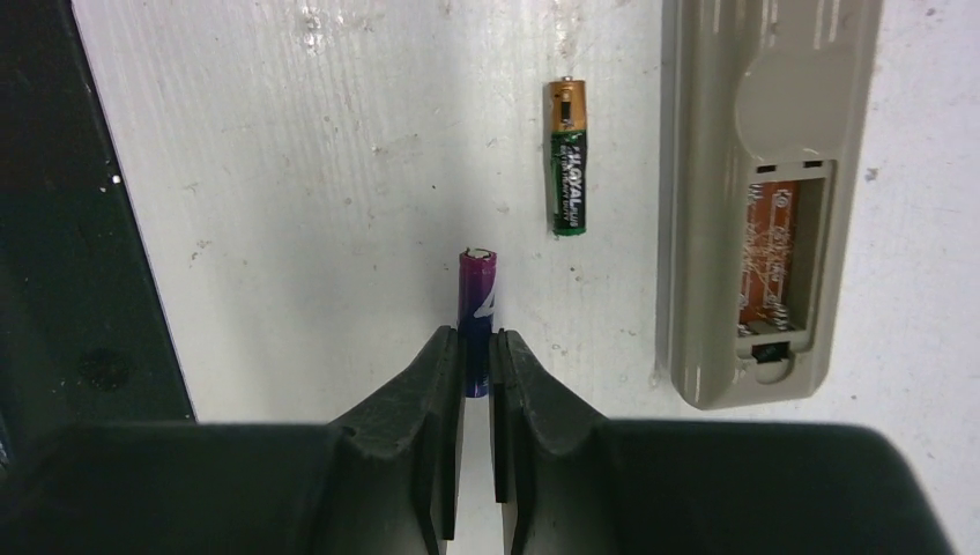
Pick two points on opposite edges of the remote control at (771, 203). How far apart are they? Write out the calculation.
Real size ≈ 4.7 cm
Edges: (676, 200), (851, 206)
Size in pixels = √((851 - 676)² + (206 - 200)²) = 175 px
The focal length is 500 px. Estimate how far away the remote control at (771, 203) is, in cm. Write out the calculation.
Depth = focal length · real size / size in pixels = 500 · 4.7 / 175 = 13.4 cm
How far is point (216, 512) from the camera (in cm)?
3.0
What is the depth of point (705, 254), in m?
0.141
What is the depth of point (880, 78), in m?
0.144
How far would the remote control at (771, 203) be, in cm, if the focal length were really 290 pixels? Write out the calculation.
Depth = focal length · real size / size in pixels = 290 · 4.7 / 175 = 7.8 cm
